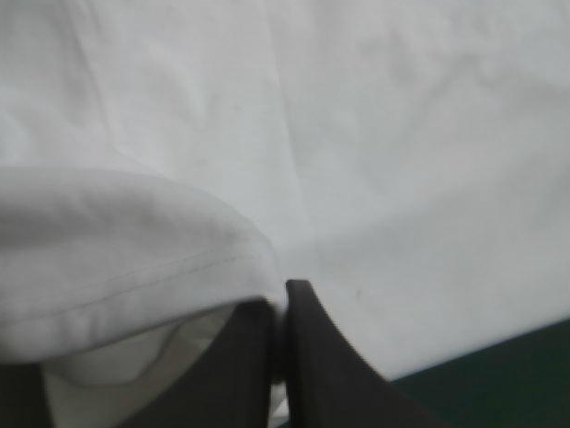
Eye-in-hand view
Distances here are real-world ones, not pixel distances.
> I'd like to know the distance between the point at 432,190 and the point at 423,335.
7.8cm
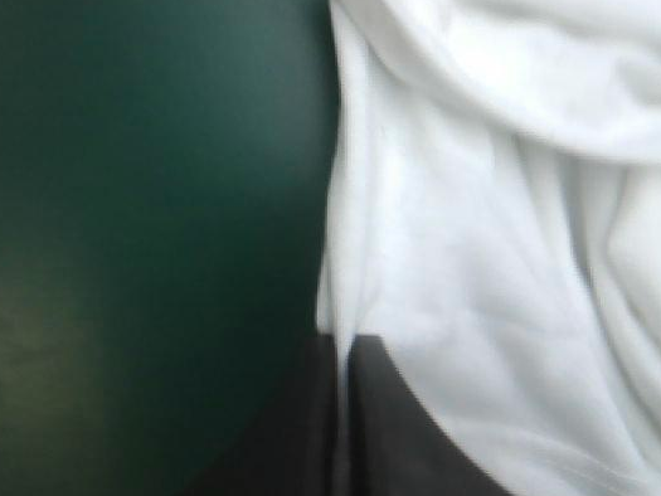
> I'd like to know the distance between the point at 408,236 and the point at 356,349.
5.5cm
